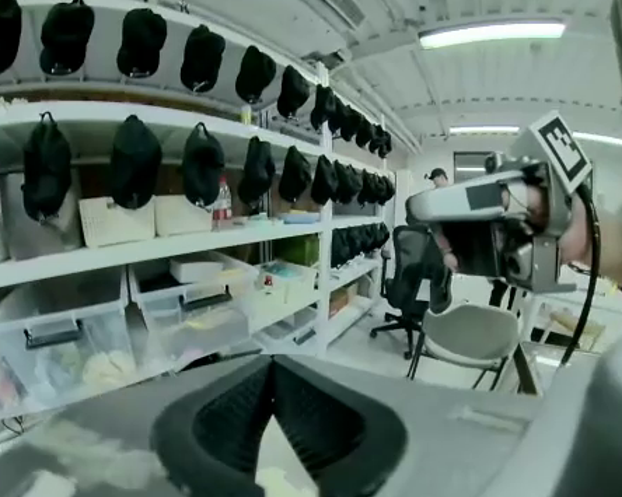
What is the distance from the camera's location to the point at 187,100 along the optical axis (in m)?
0.937

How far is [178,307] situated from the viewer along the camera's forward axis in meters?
0.520

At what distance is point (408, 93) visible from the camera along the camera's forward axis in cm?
234.7

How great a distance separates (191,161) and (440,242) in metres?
0.623

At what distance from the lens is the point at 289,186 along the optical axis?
2.969 ft

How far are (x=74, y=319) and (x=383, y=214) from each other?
79.10 inches

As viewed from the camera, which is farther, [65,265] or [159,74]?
[159,74]

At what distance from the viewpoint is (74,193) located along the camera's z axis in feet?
1.162

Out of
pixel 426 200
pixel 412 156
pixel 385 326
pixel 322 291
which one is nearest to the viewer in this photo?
pixel 426 200

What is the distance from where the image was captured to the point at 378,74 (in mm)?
1986

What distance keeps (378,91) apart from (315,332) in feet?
9.330

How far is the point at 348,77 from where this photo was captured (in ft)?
5.723

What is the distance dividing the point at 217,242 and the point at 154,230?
22.6 cm

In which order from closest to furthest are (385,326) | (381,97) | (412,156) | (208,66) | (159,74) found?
1. (208,66)
2. (159,74)
3. (385,326)
4. (381,97)
5. (412,156)

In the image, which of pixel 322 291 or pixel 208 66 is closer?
pixel 208 66

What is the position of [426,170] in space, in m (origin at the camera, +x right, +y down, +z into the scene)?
(2.290, -1.492, 3.910)

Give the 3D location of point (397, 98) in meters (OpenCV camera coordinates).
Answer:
(1.238, -1.977, 2.501)

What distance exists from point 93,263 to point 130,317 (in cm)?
23.0

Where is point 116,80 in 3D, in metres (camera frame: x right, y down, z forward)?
(-0.888, -0.847, 0.584)

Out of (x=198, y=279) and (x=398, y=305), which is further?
(x=398, y=305)

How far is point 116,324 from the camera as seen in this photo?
0.392 m

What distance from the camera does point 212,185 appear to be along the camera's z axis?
61.3 centimetres

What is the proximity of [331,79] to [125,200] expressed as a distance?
206.4 cm
